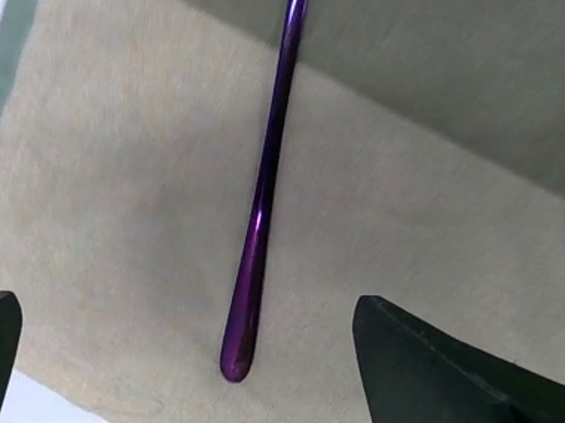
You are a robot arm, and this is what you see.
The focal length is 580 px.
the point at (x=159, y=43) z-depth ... 0.170 meters
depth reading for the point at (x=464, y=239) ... 0.175 meters
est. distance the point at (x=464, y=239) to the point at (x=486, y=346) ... 0.036 meters
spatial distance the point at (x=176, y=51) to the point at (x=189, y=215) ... 0.051 meters
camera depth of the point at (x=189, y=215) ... 0.186 meters
